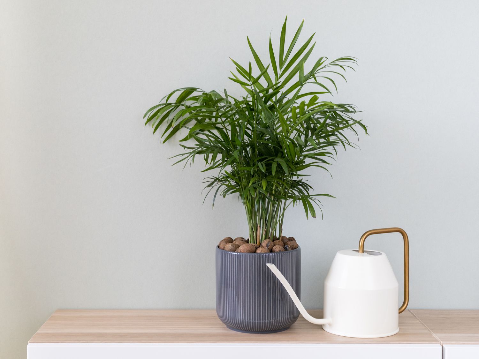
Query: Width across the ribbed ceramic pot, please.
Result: Roughly 0.131m.
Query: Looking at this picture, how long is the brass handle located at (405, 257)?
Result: Roughly 0.133m.
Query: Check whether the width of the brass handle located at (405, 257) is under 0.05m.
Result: No.
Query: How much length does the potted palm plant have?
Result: Roughly 0.499m.
